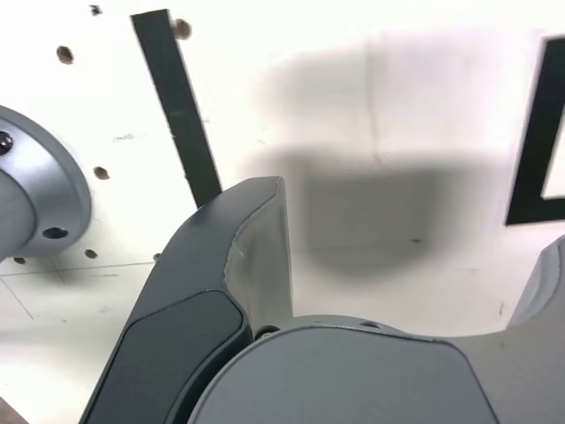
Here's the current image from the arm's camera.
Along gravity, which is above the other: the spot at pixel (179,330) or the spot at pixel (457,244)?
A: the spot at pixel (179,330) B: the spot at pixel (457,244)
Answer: A: the spot at pixel (179,330)
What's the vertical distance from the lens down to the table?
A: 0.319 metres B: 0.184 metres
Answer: B: 0.184 metres
